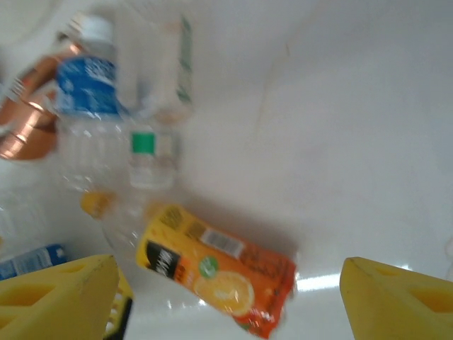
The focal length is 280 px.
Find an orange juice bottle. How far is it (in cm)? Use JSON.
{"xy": [243, 279], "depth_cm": 20.8}
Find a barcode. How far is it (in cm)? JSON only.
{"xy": [213, 239], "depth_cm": 22.9}
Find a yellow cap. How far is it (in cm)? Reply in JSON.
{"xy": [95, 202], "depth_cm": 25.8}
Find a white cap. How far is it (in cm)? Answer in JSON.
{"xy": [96, 28], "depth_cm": 25.2}
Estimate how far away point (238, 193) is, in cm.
26.5
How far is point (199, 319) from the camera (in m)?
0.280
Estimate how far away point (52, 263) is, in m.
0.291
